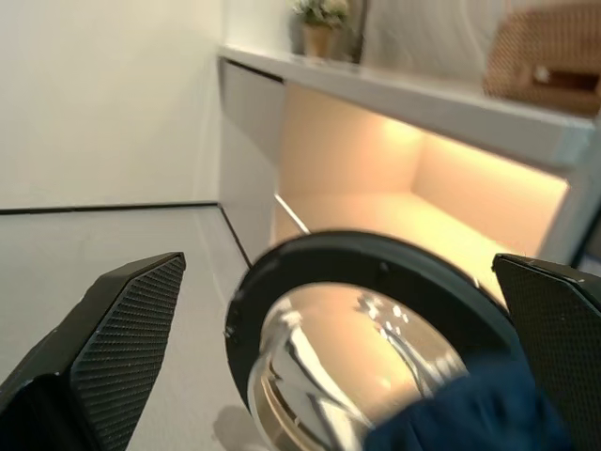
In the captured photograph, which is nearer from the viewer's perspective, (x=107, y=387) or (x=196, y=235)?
(x=107, y=387)

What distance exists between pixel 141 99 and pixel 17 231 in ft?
2.135

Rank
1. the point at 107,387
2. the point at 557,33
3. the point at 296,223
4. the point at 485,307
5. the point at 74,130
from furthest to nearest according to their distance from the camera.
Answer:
the point at 74,130 > the point at 296,223 > the point at 557,33 > the point at 485,307 > the point at 107,387

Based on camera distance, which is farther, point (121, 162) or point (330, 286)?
point (121, 162)

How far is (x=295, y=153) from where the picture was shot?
3.102 feet

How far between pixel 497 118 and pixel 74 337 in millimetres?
420

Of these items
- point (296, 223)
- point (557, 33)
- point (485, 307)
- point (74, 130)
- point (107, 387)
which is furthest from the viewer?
point (74, 130)

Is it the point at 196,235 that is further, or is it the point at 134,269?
the point at 196,235

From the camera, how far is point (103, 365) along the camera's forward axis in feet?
0.232

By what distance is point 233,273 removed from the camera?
1.283 m

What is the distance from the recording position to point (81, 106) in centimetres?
132.8

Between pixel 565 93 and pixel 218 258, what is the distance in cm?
112.0

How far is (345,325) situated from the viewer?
0.411 meters

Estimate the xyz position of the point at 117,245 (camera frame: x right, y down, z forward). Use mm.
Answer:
(-655, 56, 1319)

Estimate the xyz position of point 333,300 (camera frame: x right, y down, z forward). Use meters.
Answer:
(0.036, 0.077, 0.411)

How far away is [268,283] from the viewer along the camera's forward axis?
18.52 inches

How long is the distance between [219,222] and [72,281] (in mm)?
635

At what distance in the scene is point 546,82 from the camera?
494 millimetres

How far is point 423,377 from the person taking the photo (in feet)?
1.245

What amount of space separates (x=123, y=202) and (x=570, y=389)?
1685 mm

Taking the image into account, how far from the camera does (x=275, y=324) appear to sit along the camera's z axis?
462 mm

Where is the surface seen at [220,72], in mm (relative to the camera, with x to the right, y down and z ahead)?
(-316, -614, 1440)

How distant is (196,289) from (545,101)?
1011 mm
